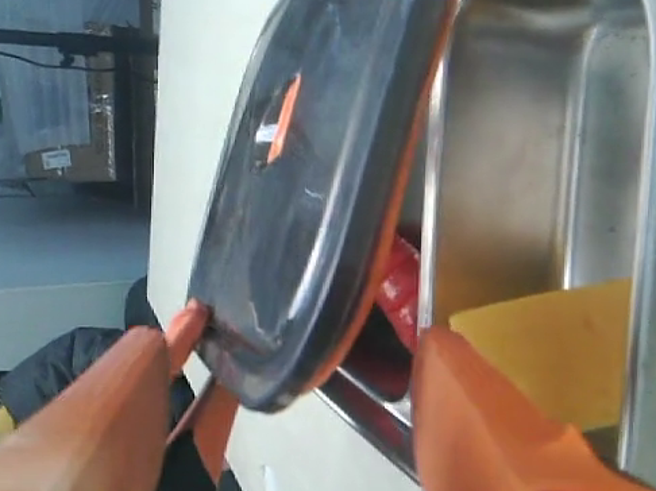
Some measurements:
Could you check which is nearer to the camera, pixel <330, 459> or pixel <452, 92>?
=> Pixel <452, 92>
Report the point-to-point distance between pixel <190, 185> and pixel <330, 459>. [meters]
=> 0.370 m
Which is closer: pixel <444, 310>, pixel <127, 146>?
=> Pixel <444, 310>
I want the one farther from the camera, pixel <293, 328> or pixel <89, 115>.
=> Pixel <89, 115>
